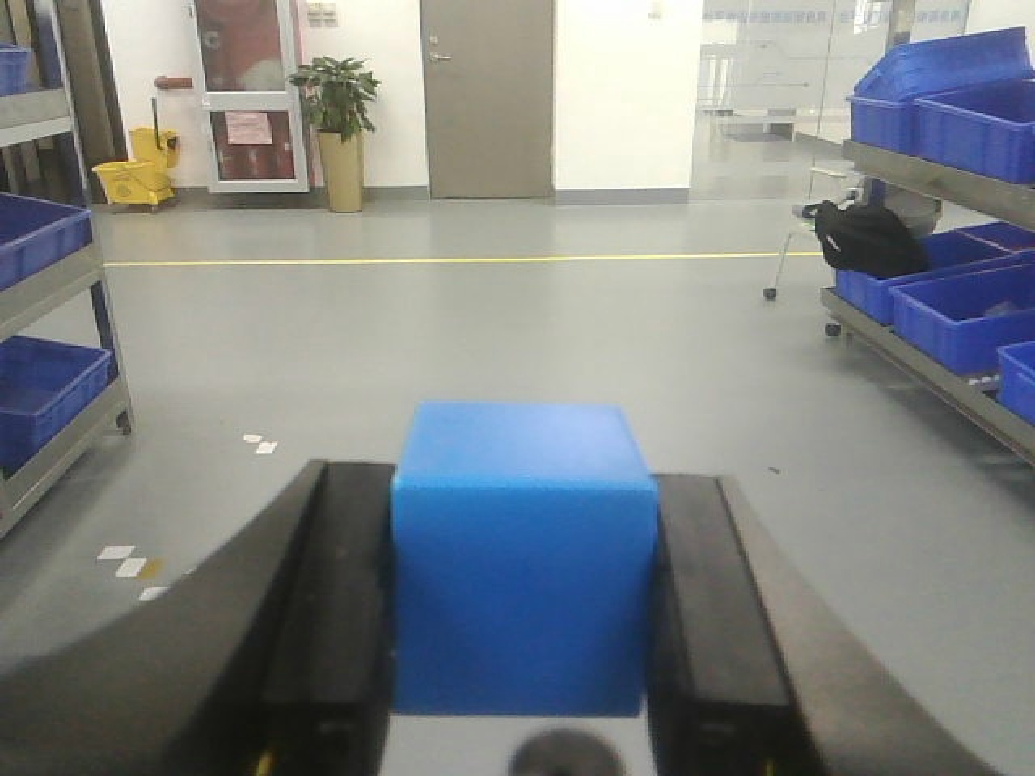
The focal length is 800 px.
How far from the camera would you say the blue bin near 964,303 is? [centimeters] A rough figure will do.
237 cm.

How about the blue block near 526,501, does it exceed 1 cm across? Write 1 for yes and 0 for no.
1

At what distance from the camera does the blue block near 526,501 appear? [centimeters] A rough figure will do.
9 cm.

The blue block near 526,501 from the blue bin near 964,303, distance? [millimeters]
2654 mm.

